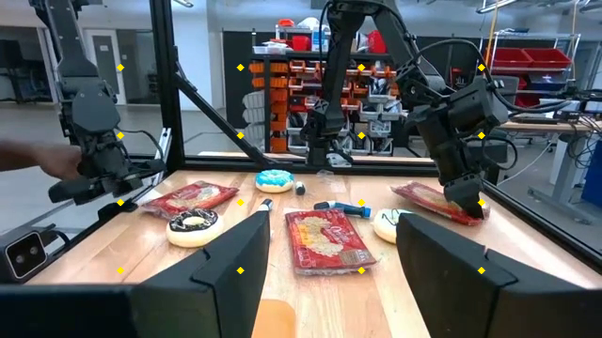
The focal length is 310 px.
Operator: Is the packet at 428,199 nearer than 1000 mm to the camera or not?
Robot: yes
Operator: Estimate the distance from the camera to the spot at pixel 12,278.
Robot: 344 mm
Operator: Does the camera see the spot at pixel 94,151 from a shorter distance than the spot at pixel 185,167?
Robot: yes
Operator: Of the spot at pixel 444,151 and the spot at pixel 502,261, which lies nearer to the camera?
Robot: the spot at pixel 502,261
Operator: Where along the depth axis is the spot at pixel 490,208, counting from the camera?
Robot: 570 mm
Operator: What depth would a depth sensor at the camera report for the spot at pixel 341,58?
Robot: 653 mm
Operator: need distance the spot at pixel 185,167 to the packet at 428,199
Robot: 570 mm
